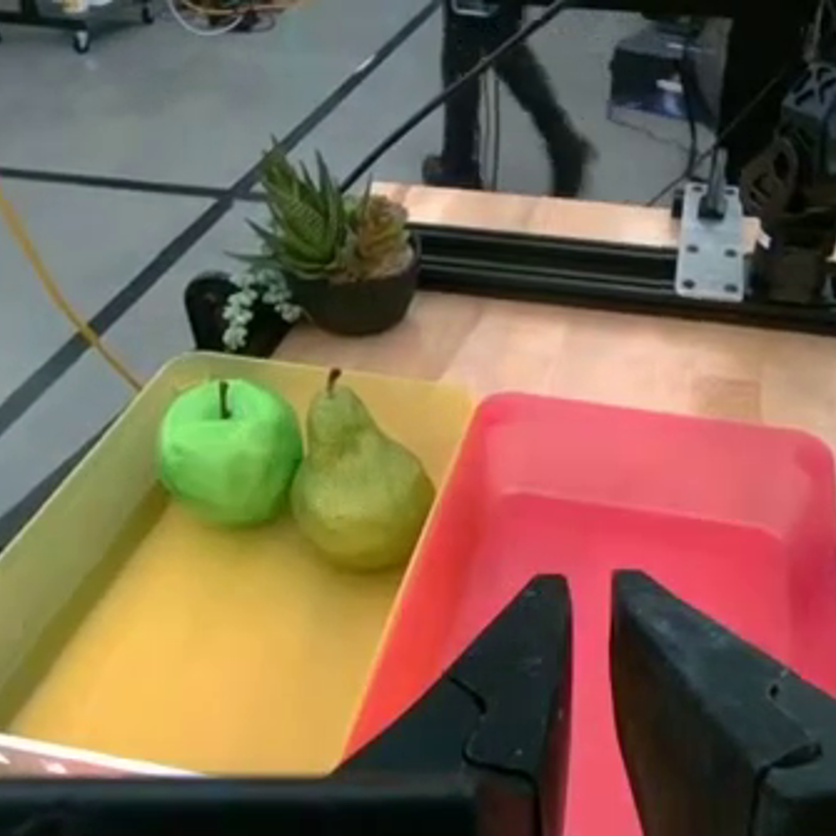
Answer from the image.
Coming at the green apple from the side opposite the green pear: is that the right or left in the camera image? left
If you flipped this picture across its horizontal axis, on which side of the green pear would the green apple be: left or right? left
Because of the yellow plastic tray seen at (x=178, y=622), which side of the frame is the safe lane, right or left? right
